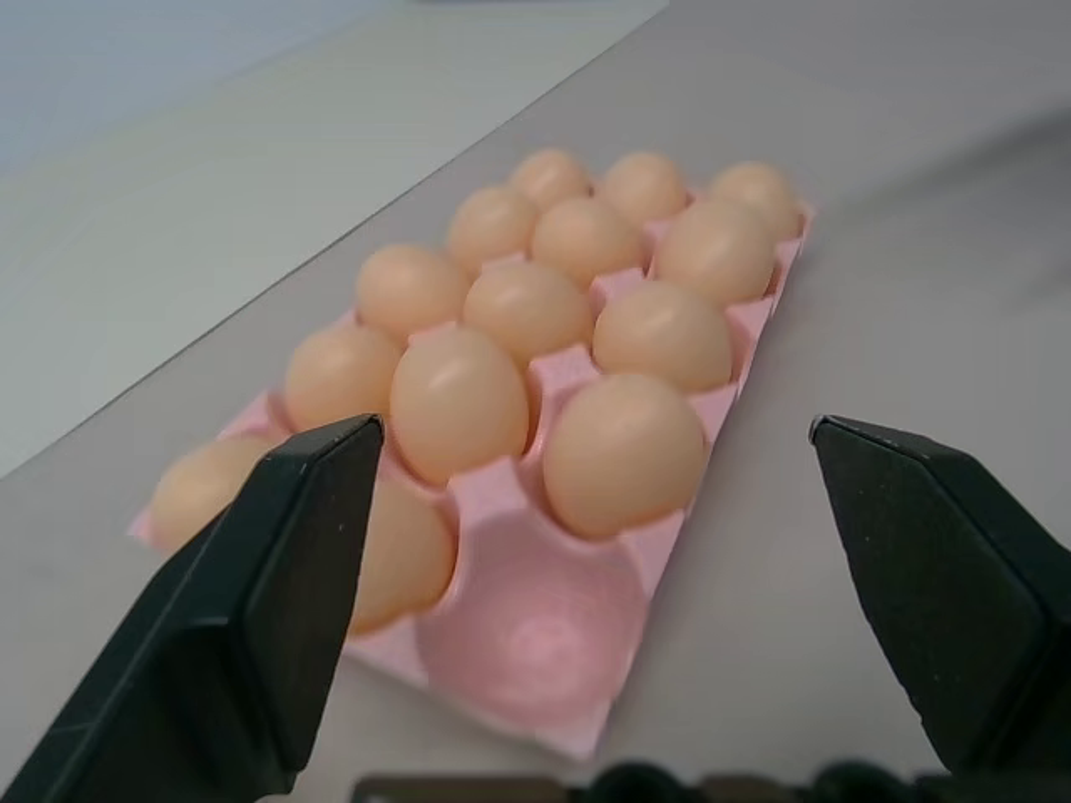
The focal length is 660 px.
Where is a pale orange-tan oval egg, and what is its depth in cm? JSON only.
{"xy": [656, 330], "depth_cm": 19.0}
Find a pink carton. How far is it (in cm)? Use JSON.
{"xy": [529, 643], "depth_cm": 16.2}
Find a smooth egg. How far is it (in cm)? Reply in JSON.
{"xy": [410, 288], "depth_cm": 22.8}
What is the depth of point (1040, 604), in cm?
6.0
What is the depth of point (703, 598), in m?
0.17
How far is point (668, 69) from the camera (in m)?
0.50
